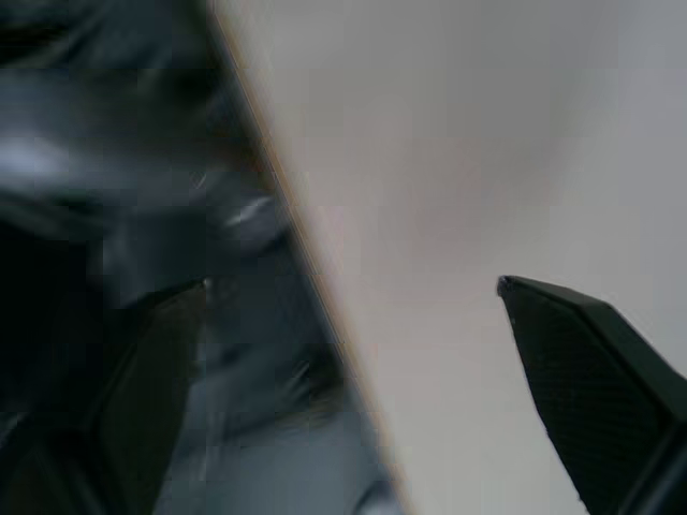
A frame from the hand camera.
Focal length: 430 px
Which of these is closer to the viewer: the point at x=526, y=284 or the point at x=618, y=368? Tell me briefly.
Going with the point at x=618, y=368.
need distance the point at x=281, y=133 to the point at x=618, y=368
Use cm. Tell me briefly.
14.3 cm
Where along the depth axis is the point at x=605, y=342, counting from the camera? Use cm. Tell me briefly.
6.6 cm.
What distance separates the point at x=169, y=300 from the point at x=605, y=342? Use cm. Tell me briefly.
~7.8 cm
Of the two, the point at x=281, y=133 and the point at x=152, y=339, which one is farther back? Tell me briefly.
The point at x=281, y=133.
